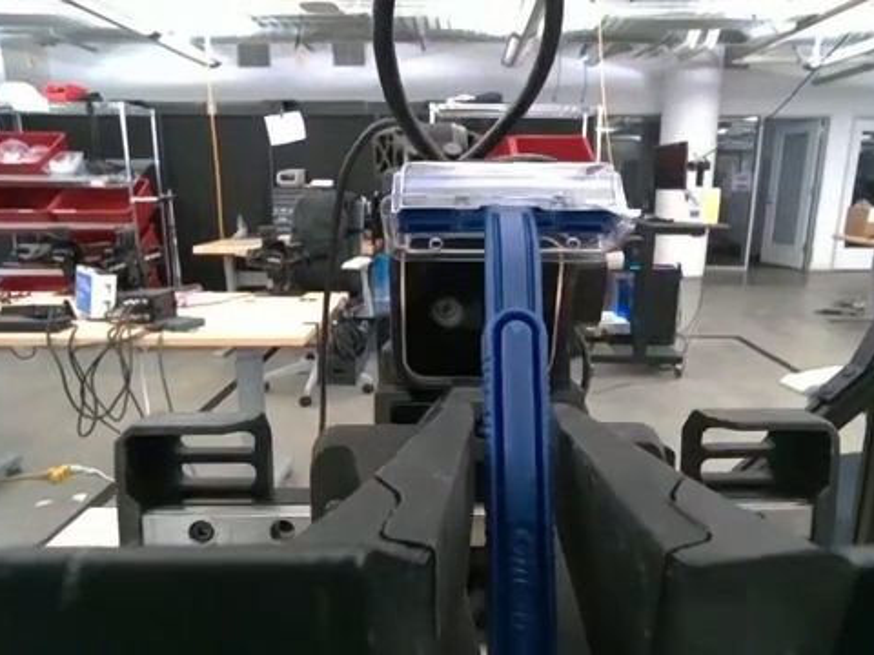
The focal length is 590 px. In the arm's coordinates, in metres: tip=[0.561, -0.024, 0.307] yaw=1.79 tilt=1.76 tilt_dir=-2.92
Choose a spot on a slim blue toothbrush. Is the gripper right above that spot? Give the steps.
Slim blue toothbrush: at (514, 366)
Where the gripper would land: (514, 435)
Gap right in the image ≈ -0.001 m
Gap up in the image ≈ -0.010 m (measured parallel to the ground, though from here the point appears above the landing spot)
Image right, in the arm's axes = (cos(yaw), sin(yaw)) = (cos(1.79), sin(1.79)) = (-0.217, 0.976)
Image up, in the arm's axes = (-sin(yaw), cos(yaw)) = (-0.976, -0.217)
Move = gap right * image right + gap up * image up = -0.001 * (-0.217, 0.976) + (-0.010) * (-0.976, -0.217) = (0.010, 0.001) m
New position = tip + move = (0.561, -0.024) + (0.010, 0.001) = (0.571, -0.023) m
Distance to move = sqrt(0.010^2 + 0.001^2) = 0.010 m
Lined up (within 0.02 m)? 0.010 < 0.02, so yes
